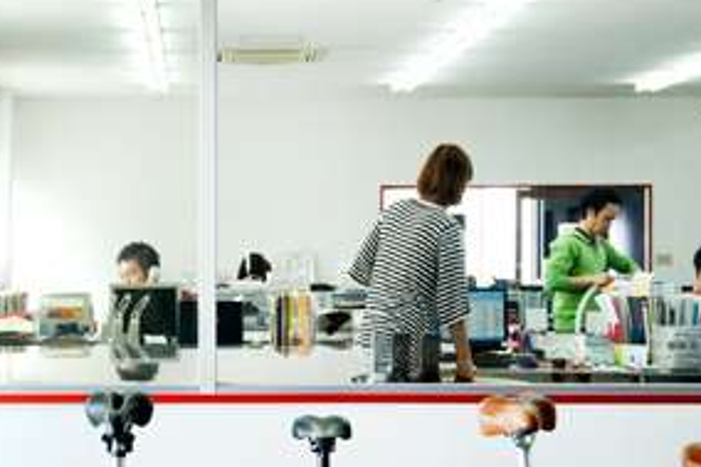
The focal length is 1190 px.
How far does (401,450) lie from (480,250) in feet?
2.73

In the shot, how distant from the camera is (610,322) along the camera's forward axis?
12.9 ft

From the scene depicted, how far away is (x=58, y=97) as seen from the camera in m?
3.51

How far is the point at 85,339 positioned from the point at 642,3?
2.69 meters

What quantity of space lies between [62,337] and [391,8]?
6.01 feet

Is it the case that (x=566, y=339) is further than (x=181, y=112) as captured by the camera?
Yes

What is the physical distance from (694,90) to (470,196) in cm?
144

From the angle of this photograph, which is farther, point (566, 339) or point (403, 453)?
point (566, 339)

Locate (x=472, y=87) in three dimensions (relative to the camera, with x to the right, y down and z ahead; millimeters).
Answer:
(444, -535, 4436)

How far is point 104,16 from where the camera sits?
351 centimetres

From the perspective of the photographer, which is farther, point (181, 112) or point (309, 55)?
point (309, 55)

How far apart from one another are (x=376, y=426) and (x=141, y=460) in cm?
64

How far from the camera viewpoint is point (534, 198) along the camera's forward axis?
4078 mm

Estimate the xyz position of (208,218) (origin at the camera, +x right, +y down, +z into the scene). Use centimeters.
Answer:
(-39, -4, 327)

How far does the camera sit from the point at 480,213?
385 cm

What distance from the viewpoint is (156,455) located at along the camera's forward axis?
3.18m

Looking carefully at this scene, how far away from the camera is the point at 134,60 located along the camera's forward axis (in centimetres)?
341

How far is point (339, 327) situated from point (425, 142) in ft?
2.67

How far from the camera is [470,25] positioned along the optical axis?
4.62 meters

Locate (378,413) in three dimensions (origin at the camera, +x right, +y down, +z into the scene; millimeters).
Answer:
(73, 482, 3231)

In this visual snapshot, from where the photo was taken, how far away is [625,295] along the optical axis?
4.04m
